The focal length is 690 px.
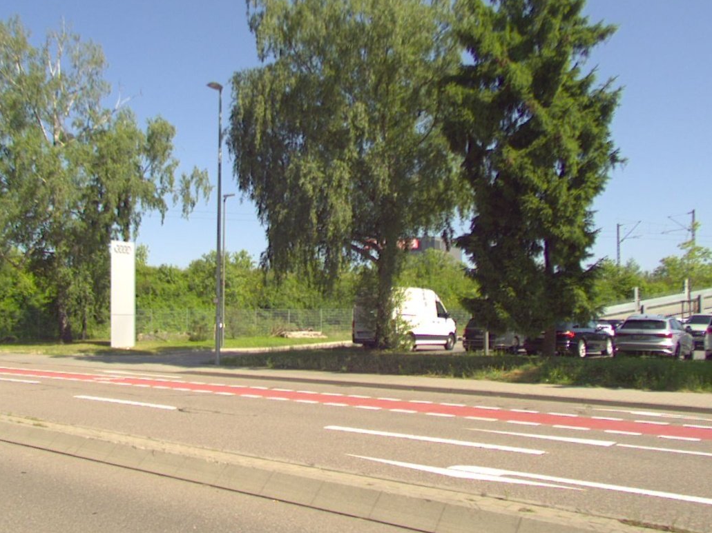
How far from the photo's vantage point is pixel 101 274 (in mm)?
37109

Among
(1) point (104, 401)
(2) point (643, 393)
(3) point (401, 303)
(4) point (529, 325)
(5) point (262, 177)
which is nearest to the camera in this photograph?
(1) point (104, 401)

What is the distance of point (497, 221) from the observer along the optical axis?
2106cm

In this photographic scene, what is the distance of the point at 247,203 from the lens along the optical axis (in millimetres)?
24178

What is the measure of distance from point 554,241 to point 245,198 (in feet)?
34.9

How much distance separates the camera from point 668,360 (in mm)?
19995

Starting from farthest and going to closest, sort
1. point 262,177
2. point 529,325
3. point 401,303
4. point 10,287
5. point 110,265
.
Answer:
point 10,287 > point 110,265 > point 401,303 > point 262,177 > point 529,325

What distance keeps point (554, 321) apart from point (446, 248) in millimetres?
3658

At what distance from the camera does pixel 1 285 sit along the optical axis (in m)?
50.7

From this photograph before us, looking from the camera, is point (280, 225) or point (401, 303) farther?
point (401, 303)

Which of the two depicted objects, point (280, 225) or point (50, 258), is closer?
point (280, 225)

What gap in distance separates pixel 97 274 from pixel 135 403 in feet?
92.7

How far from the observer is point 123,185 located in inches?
1368

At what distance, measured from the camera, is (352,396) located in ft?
51.2

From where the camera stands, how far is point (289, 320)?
55953 millimetres

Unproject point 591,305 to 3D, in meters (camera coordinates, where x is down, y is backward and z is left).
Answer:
(1.03, -19.60, -6.16)

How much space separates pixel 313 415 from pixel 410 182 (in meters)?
11.6

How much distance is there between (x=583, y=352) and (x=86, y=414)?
1861 cm

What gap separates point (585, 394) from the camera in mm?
16745

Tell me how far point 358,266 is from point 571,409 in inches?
486

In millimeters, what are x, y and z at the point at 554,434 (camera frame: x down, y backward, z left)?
(2284, -10030, -2703)

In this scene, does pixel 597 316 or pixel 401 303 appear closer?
pixel 597 316

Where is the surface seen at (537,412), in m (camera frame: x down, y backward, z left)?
(2.63, -13.24, -3.27)
